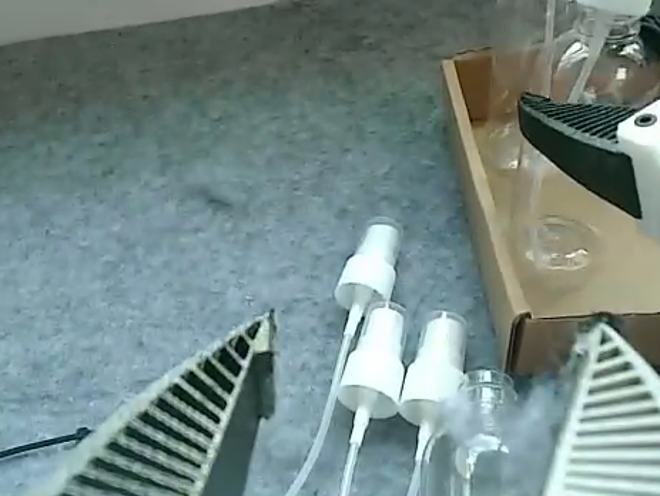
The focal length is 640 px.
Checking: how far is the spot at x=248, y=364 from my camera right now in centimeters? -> 11.7
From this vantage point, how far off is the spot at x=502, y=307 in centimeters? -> 23.4
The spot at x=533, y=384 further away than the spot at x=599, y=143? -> yep
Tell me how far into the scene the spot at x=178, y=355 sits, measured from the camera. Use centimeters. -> 27.1
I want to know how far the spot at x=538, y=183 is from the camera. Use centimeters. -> 26.1
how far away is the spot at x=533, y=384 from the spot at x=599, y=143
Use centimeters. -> 9.7
